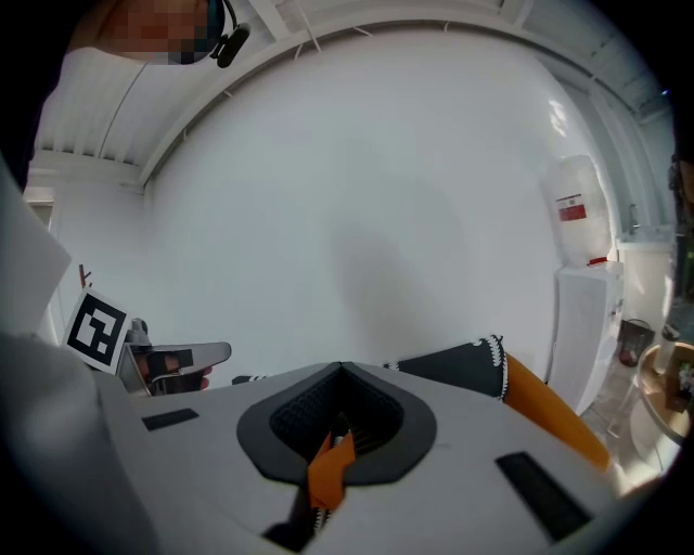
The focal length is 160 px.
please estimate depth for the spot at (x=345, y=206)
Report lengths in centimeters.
60.9 centimetres.
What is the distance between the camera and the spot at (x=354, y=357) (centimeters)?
69.6 centimetres.
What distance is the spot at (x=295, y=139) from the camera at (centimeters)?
60.6 centimetres.
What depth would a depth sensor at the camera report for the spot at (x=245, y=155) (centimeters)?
67.3 centimetres.
